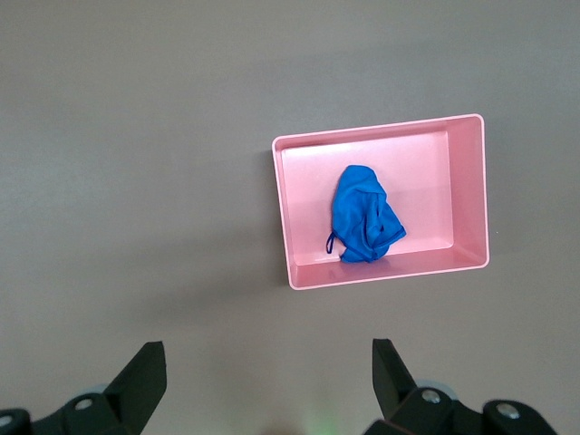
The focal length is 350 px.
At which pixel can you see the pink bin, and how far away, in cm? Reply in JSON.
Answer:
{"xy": [466, 200], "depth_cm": 58.6}

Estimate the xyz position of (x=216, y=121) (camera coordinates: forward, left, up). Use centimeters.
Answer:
(61.5, 13.3, 17.0)

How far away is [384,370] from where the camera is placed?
0.419 feet

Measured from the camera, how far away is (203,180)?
0.629 meters

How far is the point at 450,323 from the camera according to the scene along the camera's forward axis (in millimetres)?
669

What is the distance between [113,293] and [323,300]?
1.295 ft

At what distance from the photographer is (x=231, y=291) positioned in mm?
658

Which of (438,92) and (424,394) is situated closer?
(424,394)

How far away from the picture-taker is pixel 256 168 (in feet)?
2.055

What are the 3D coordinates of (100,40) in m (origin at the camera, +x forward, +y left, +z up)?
(0.594, 0.329, 0.306)

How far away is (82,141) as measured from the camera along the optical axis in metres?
0.618

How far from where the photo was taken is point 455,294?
0.661 m

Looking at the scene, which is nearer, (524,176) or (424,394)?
(424,394)

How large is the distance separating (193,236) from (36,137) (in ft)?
1.073

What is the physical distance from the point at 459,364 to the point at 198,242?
0.557 meters

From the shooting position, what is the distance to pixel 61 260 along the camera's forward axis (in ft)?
2.125

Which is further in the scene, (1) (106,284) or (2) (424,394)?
(1) (106,284)

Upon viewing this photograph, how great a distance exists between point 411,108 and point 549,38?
0.852 ft
